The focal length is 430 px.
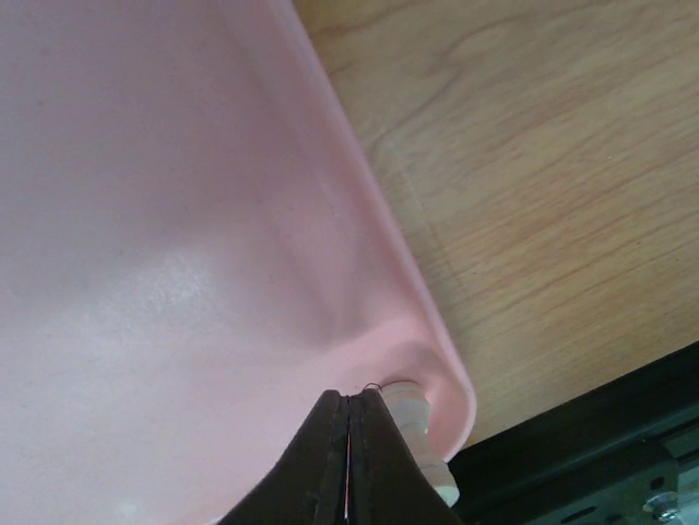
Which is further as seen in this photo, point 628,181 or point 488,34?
point 628,181

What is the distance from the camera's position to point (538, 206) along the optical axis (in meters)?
0.100

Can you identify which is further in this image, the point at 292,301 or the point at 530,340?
the point at 530,340

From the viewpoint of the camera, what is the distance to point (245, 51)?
69 millimetres

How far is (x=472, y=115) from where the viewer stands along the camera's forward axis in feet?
0.279

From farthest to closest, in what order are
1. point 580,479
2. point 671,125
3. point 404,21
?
point 580,479
point 671,125
point 404,21

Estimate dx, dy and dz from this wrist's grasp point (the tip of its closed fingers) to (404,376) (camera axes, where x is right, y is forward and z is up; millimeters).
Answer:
(14, 24, 2)

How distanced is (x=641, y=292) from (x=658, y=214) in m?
0.027

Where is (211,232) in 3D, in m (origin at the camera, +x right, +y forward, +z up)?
(-0.028, 0.085, 0.006)

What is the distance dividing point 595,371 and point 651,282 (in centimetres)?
3.6

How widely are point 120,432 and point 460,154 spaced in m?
0.109

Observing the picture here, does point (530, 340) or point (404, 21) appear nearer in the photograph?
point (404, 21)

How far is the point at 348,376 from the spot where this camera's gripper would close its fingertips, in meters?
0.021

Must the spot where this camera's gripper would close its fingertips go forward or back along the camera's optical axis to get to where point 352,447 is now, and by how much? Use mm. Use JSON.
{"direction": "back", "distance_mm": 29}

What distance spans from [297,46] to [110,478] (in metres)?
0.124

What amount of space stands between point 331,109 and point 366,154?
0.013 meters

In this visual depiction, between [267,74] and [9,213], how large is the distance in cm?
5.2

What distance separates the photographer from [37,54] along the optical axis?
0.063m

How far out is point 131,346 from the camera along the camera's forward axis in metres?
0.096

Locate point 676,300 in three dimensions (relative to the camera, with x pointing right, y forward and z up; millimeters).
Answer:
(100, 130, -12)

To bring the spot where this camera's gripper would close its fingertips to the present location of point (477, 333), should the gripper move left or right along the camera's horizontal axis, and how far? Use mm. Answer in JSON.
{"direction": "right", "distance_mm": 35}

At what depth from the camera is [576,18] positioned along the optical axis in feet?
0.257

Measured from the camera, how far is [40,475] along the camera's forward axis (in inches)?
4.48

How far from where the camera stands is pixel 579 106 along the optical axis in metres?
0.089

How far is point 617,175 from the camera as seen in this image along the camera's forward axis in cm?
10.0

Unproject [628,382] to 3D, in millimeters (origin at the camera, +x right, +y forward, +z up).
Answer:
(108, 164, -46)

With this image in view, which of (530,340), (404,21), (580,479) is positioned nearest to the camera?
(404,21)
